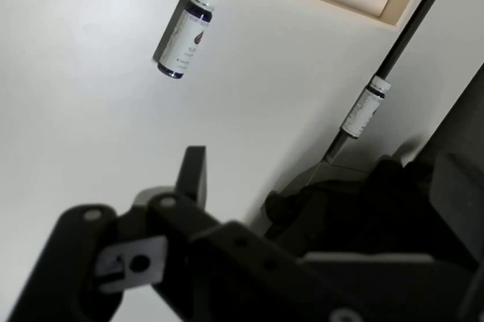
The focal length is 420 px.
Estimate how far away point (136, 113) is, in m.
0.391
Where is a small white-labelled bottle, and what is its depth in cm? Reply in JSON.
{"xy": [195, 18], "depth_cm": 34.8}
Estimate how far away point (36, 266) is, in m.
0.090
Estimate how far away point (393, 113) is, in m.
0.547
